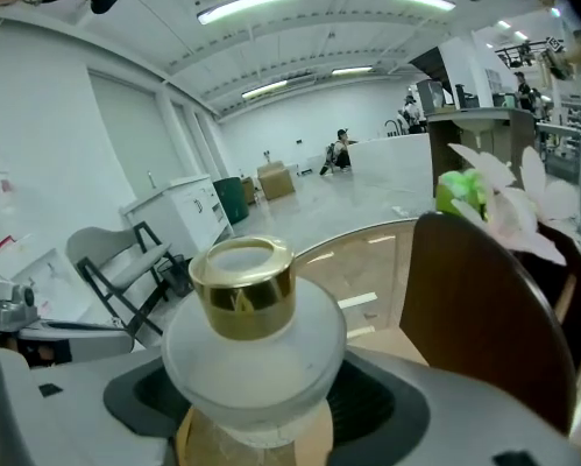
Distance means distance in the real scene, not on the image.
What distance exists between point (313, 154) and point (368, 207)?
14.278 ft

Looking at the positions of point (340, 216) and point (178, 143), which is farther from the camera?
point (178, 143)

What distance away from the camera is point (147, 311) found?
3.368 ft

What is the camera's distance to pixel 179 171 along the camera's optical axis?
2.400 m

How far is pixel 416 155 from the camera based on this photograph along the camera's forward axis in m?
2.221

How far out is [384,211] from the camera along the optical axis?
4.976 feet

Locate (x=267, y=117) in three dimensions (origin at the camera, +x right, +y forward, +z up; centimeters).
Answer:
(-60.4, 489.2, 351.7)

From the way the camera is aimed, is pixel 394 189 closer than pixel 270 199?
Yes

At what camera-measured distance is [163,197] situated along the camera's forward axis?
3.464 ft

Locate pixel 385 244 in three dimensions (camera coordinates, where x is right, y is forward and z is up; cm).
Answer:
(20.0, 35.5, -2.0)

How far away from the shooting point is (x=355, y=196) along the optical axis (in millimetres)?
2133

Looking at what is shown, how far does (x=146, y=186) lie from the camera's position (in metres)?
1.554

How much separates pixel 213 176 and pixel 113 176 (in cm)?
261.8

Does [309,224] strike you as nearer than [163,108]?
Yes

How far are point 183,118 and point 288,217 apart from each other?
311.8 cm

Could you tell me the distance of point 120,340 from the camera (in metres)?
0.095

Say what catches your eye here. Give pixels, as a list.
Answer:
- container (250, 355)
- brown box (484, 303)

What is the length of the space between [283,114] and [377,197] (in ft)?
14.833
